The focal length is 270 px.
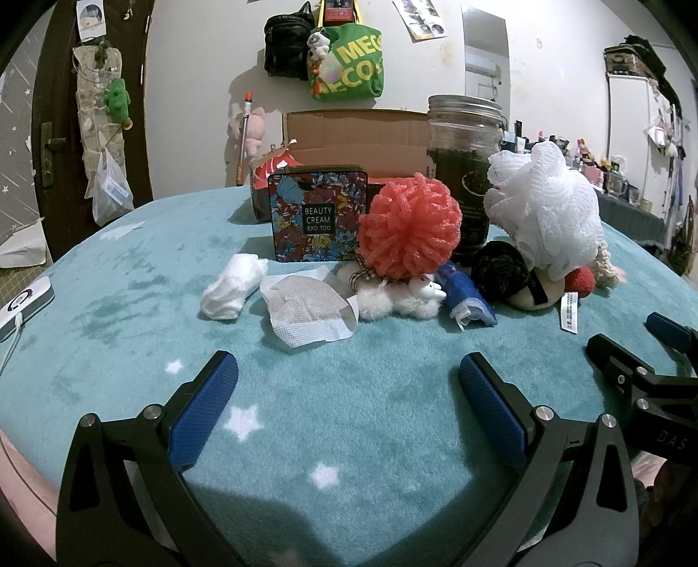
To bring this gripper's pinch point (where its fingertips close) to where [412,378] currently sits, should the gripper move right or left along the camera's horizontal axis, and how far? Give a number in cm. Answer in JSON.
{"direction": "right", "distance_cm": 2.8}

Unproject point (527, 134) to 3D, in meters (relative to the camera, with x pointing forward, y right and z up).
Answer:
(1.130, 1.042, 0.831)

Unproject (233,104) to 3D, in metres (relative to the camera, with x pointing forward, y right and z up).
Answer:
(1.043, -0.558, 0.860)

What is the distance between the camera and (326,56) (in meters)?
0.831

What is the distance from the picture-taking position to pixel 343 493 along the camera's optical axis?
0.208 feet

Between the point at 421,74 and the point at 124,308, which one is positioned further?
the point at 421,74

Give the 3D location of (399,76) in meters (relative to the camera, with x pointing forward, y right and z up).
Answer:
(1.015, 0.256, 0.971)

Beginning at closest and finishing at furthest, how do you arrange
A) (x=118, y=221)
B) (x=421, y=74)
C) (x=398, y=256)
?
(x=398, y=256), (x=118, y=221), (x=421, y=74)

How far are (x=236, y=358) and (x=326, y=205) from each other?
0.380 ft

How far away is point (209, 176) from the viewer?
1222 millimetres

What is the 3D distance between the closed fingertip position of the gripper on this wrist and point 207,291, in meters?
0.082

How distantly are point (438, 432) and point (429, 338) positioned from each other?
2.07 inches

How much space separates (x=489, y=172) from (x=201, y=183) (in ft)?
4.800

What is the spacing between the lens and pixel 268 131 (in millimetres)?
1131

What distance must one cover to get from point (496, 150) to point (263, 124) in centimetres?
121.9

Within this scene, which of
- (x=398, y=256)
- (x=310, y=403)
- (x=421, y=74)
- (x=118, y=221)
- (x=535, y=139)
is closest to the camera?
(x=310, y=403)

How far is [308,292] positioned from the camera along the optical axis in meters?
0.133

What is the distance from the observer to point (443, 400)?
9.5cm

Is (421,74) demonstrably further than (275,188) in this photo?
Yes

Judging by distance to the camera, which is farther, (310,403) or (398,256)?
(398,256)

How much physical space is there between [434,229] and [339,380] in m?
0.079

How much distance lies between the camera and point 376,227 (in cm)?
13.2

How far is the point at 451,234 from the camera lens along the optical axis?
120mm

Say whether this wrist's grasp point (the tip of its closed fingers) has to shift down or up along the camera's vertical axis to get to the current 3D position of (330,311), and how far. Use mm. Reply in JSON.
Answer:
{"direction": "up", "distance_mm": 18}

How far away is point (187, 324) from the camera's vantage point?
5.19 inches

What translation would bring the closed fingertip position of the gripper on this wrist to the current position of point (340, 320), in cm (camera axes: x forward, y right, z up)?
(0.1, -0.3, 1.4)

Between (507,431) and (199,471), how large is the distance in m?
0.102
